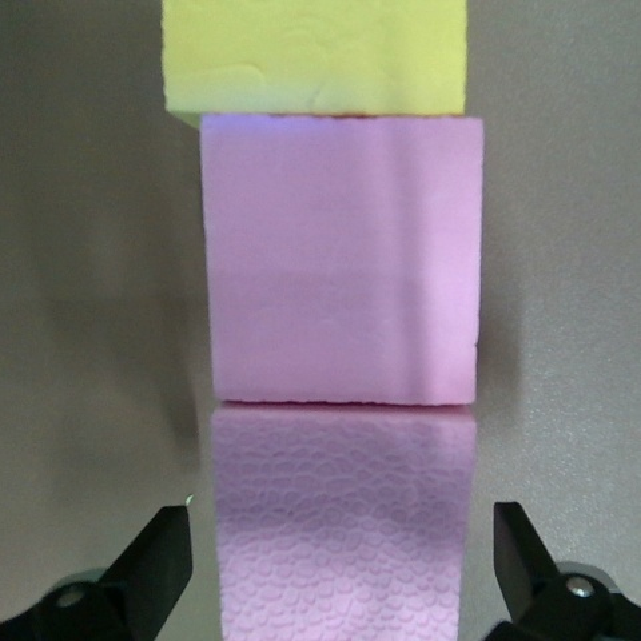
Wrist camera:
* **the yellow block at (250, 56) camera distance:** 4.1 inches.
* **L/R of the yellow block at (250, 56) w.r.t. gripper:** Left.
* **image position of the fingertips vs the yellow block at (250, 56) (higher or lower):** Lower.
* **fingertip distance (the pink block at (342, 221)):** 3.9 inches.
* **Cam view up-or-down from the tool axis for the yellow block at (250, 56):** Up.
